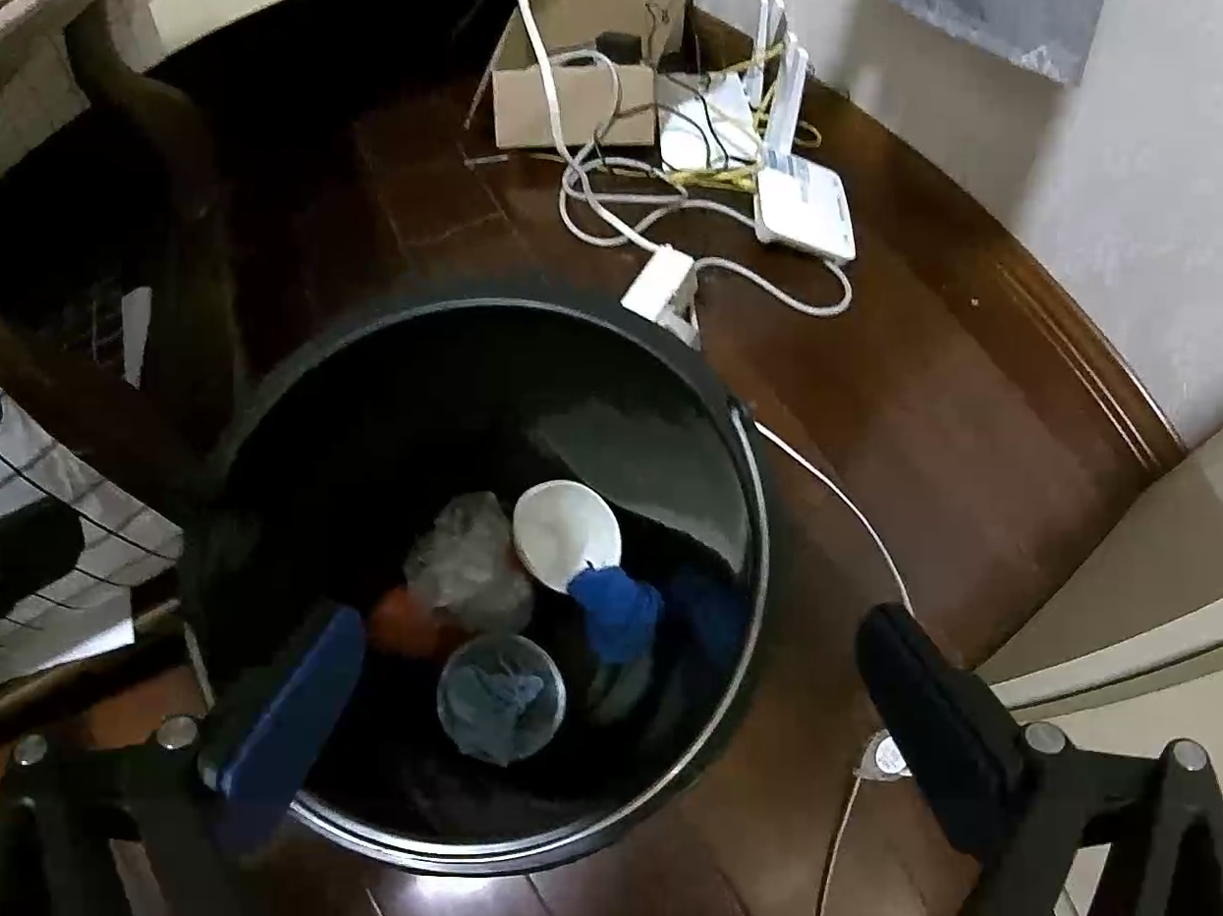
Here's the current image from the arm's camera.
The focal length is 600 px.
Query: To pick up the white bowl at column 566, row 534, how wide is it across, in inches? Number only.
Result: 2.6
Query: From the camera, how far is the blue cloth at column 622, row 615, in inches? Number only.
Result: 14.0
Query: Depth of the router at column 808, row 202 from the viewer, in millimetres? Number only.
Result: 589
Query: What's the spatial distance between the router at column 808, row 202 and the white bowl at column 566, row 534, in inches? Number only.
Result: 17.6
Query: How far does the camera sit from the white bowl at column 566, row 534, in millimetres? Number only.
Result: 373
